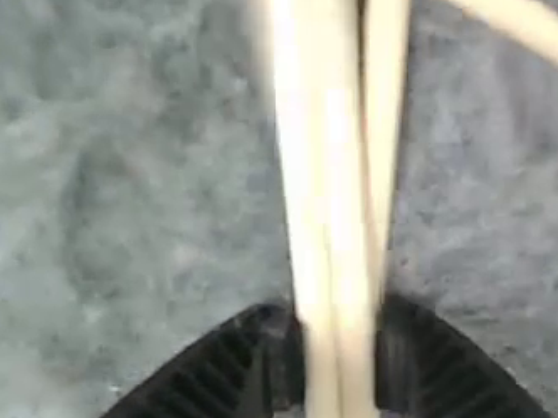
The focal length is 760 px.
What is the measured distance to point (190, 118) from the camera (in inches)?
4.17

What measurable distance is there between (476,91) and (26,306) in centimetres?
7.2

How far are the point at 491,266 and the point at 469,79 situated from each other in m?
0.03

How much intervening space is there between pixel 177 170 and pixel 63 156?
0.01 m

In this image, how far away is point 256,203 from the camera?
4.35 inches

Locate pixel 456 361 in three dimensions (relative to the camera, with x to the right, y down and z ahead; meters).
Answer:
(0.025, 0.022, 0.105)

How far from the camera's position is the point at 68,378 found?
12.1cm

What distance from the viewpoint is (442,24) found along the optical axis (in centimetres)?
10.2

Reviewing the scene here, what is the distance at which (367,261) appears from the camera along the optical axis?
111 millimetres

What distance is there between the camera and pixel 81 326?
0.385ft

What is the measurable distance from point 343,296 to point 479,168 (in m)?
0.03

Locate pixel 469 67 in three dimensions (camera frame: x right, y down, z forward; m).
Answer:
(0.027, -0.020, 0.104)

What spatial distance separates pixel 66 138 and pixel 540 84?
0.07 metres

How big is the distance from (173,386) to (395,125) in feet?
0.15

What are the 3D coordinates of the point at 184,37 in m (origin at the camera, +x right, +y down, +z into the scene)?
(-0.012, -0.023, 0.102)

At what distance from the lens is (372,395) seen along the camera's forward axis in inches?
4.56

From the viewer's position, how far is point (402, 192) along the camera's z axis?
0.362 feet

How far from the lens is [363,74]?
0.10 m
